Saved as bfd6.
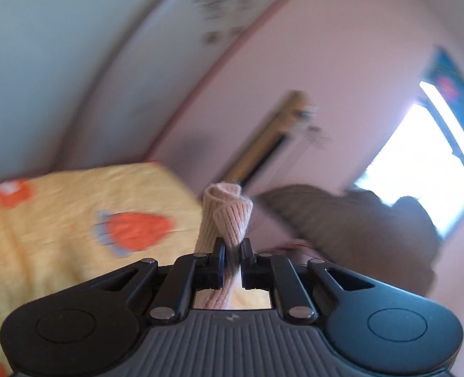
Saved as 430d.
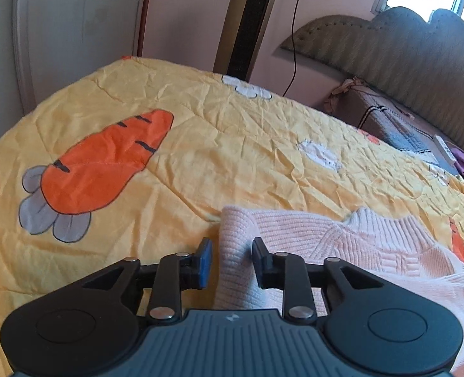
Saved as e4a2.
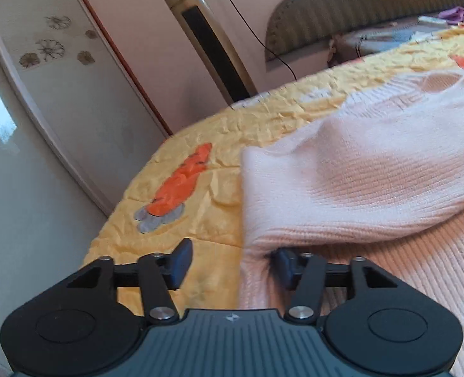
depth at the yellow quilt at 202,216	261 mm.
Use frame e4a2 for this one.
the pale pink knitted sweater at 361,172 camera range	157 mm.
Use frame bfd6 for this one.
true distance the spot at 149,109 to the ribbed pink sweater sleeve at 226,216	1131 mm.
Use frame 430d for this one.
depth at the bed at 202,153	256 mm.
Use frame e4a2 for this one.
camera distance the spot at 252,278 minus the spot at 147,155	-992 mm.
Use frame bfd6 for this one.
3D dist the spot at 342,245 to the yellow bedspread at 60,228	1506 mm.
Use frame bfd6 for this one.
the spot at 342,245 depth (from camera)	1393 mm.
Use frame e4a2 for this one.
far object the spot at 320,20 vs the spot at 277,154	The spot at 320,20.
